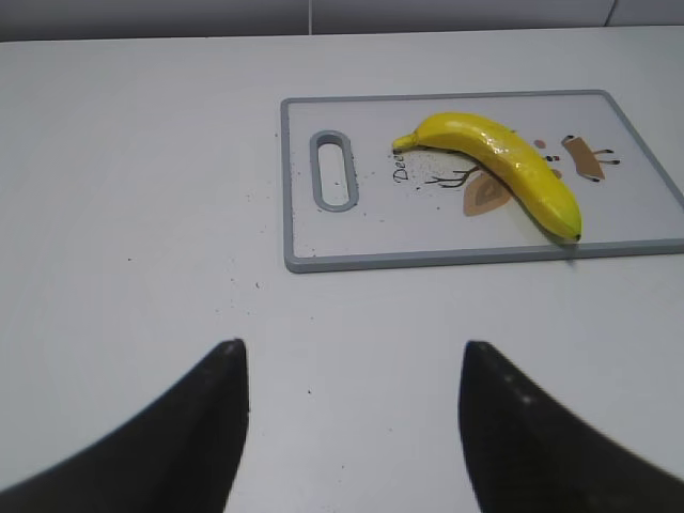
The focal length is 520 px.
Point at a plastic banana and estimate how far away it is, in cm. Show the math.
Pixel: (500, 169)
Opposite edges: (422, 123), (580, 211)
Apparent size = √((580 − 422)² + (211 − 123)²) = 181 px
True size ≈ 16.3 cm
Depth = focal length × true size ÷ apparent size = 520 × 16.3 ÷ 181 = 46.8 cm
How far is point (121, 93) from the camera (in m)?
0.55
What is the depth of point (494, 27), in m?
0.71
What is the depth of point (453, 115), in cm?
49.7
